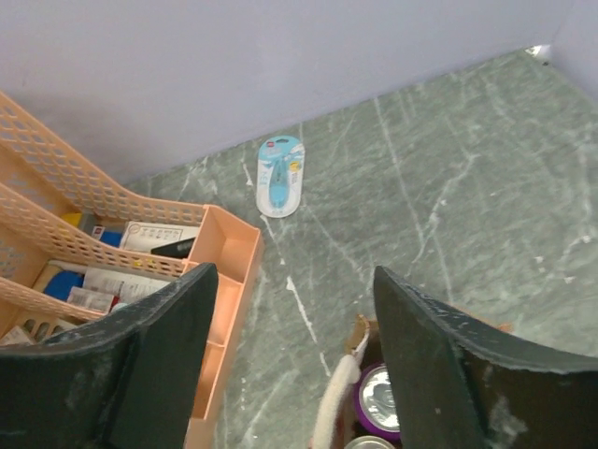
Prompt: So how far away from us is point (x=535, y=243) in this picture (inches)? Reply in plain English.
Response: About 19.9in.

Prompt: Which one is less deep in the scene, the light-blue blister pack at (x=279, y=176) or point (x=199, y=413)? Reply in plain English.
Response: Looks like point (x=199, y=413).

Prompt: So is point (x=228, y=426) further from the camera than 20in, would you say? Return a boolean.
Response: false

